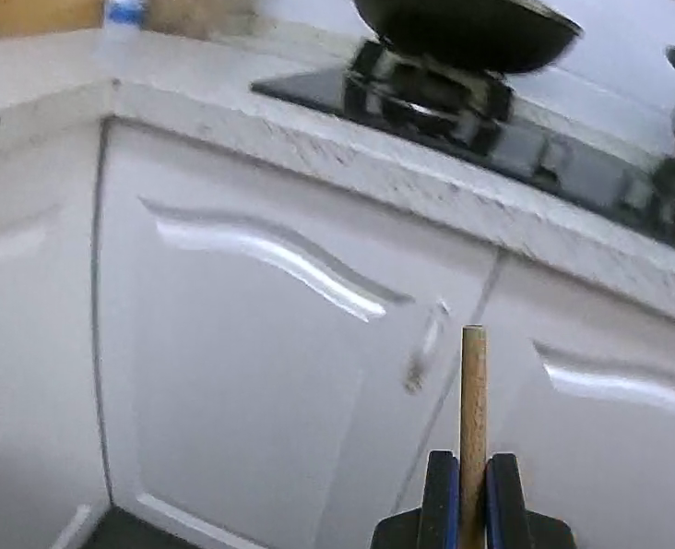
Q: need distance pixel 504,517 to pixel 422,163
I need it in centimetres. No need to be exact.
A: 44
Q: Distance from camera: which is greater, pixel 525,267 or pixel 500,466?
A: pixel 525,267
Q: which one is more distant pixel 355,202 or pixel 37,398
A: pixel 37,398
Q: In the actual world, pixel 554,0 is how far from pixel 500,466? I need it in centimetres. No need to be exact.
A: 101
Q: the depth at pixel 554,0? I need it in centimetres. No need to be exact.
A: 89
Q: Could you estimate how far pixel 504,517 is from the camera? I need it in centimetres. No need to be exact.
A: 9
Q: Depth to pixel 422,163, please. I need it in centimetres. No need to be exact.
A: 50
